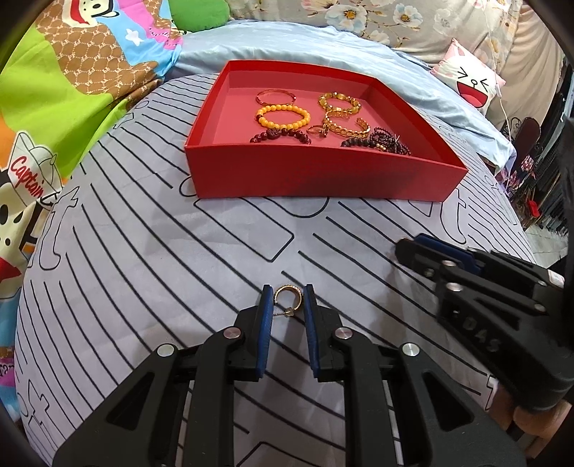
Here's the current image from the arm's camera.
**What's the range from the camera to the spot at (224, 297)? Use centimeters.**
Around 12.4 cm.

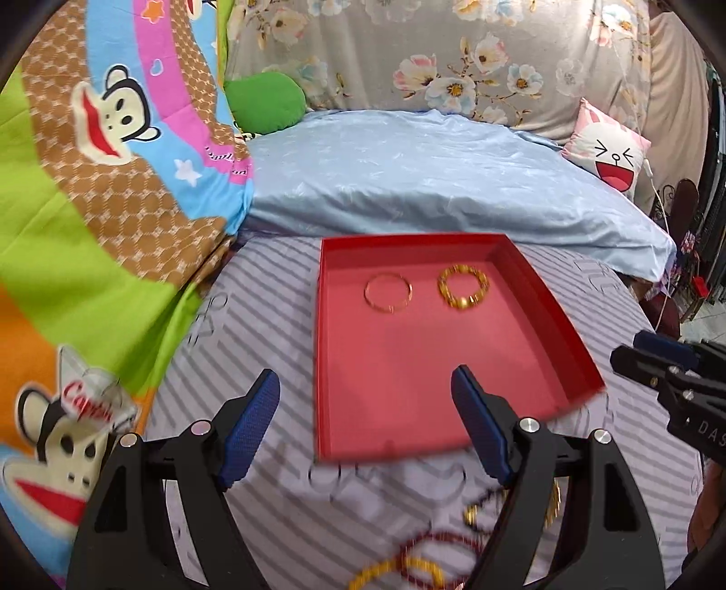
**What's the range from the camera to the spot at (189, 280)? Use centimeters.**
Around 32.7 cm.

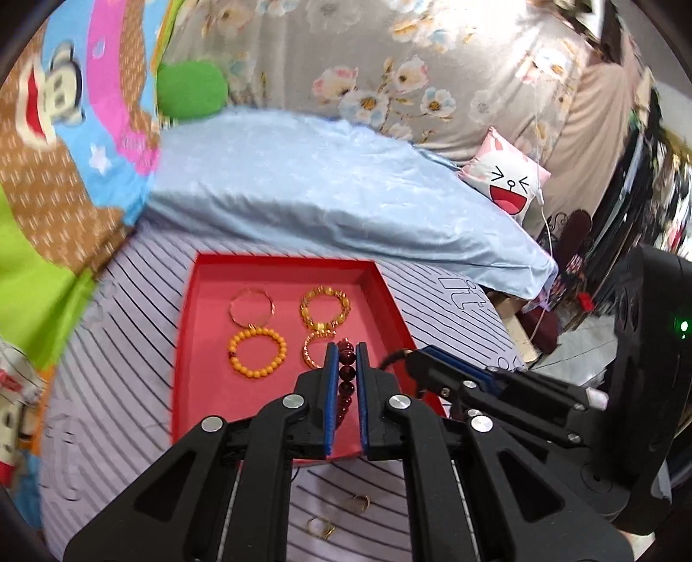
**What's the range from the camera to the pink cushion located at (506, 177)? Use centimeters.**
Around 96.3 cm.

